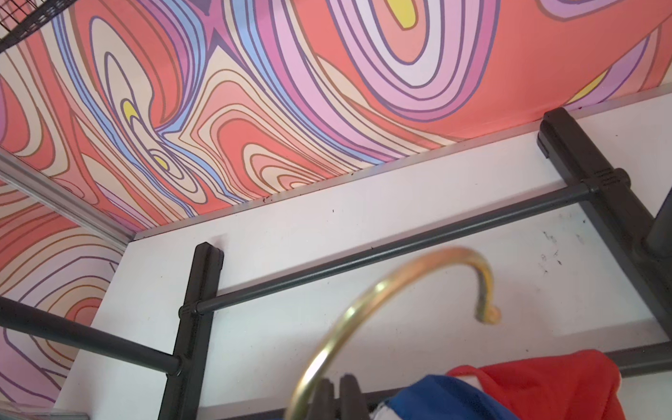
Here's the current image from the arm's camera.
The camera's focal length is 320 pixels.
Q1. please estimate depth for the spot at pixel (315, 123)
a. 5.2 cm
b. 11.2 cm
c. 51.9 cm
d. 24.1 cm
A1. c

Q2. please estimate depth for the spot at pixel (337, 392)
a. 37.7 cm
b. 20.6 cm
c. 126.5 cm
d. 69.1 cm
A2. a

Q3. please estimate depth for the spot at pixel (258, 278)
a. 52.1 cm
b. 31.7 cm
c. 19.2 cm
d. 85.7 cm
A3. a

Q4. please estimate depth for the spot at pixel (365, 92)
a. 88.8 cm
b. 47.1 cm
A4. b

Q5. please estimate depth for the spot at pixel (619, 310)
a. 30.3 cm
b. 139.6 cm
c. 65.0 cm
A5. a

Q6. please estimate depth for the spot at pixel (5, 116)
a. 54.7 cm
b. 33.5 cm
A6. a

